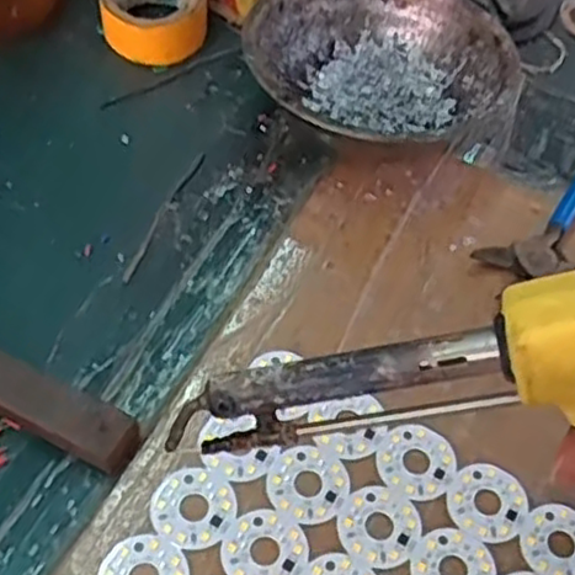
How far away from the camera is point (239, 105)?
429 millimetres

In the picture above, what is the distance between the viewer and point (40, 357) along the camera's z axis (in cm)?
33.5

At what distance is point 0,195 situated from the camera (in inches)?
15.16

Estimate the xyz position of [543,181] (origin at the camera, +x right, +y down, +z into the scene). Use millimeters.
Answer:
(127, -52, 414)

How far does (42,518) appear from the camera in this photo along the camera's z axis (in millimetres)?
297

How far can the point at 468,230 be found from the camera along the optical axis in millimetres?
387

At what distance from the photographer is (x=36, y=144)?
1.325 feet

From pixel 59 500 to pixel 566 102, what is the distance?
12.89 inches

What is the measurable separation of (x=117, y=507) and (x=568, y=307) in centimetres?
17.8

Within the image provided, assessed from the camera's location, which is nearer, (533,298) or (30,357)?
(533,298)

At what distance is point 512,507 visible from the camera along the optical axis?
1.000ft

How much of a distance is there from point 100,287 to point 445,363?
186 mm

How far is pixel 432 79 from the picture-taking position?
44.1 centimetres

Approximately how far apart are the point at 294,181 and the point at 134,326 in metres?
0.11

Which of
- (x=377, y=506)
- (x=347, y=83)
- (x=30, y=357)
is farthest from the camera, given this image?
(x=347, y=83)

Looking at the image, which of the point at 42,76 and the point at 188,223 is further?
the point at 42,76

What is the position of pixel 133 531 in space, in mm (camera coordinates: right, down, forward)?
(-56, 88, 291)

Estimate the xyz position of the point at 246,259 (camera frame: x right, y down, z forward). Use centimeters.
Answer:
(-1.8, -1.2, 37.2)

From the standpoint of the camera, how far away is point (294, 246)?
37.2 cm

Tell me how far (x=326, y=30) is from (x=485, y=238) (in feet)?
0.47

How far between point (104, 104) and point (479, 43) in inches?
7.50

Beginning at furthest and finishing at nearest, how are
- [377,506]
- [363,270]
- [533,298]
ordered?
[363,270] > [377,506] > [533,298]

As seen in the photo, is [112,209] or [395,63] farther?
[395,63]
